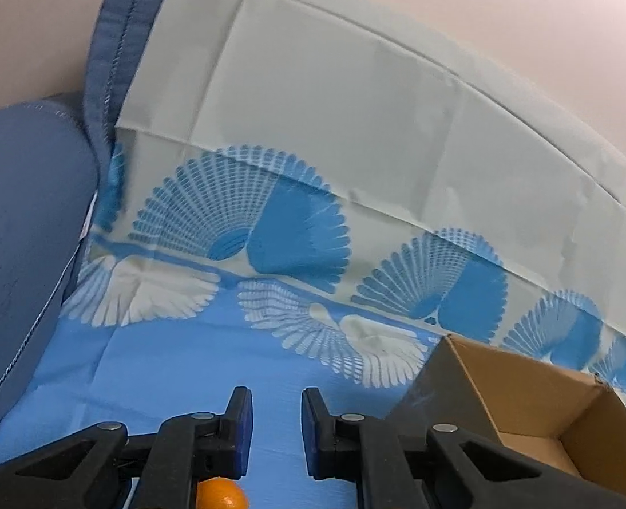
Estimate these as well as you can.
**Question:** please estimate depth for the blue fan-patterned cloth located at column 177, row 370
I need it in centimetres.
**Answer:** 36.9 cm

**Question:** pixel column 73, row 496 further than 9.4 cm from cam
(yes/no)
**Answer:** No

**Question:** how far away is the blue fan-patterned cloth located at column 177, row 370 from the open cardboard box located at column 538, row 399
I need it in centimetres.
**Answer:** 38.8 cm

**Question:** How far does pixel column 414, row 316 lie from the point of view of this shot in centimetres?
**Answer:** 61.1 cm

